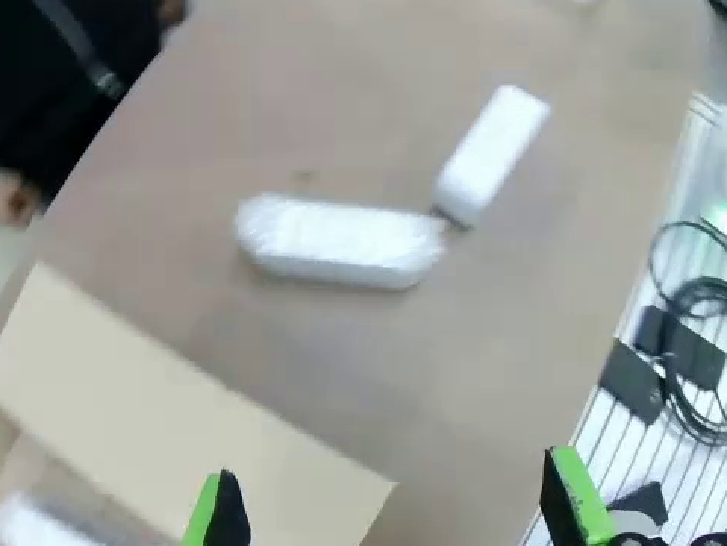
what is distance of the bare clock at (492, 155) to the camera
[millimetres] Answer: Around 472mm
Estimate the bare clock at (492, 155)'s real width, not how big it looks in the image. [millimetres] Answer: Around 51mm
Give me the depth of the wrapped clock at (338, 243). [millimetres] Answer: Around 450mm
